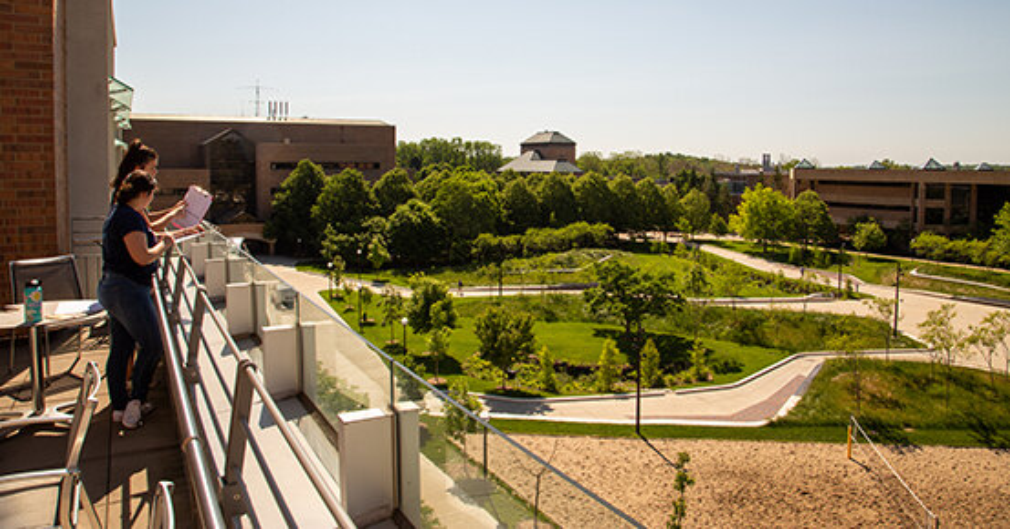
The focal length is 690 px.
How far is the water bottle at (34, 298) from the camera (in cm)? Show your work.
Opposite edges: (32, 278), (34, 324)
Physical size ≈ 29.8 cm
Size in pixels = √((34 − 32)² + (324 − 278)²) = 46 px
Distance = focal length × physical size ÷ size in pixels = 690 × 29.8 ÷ 46 = 447.0 cm
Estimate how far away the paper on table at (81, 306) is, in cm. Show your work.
Opposite edges: (55, 308), (103, 308)
Physical size ≈ 35.1 cm
Size in pixels = 103 − 55 = 48 px
Distance = focal length × physical size ÷ size in pixels = 690 × 35.1 ÷ 48 = 504.6 cm
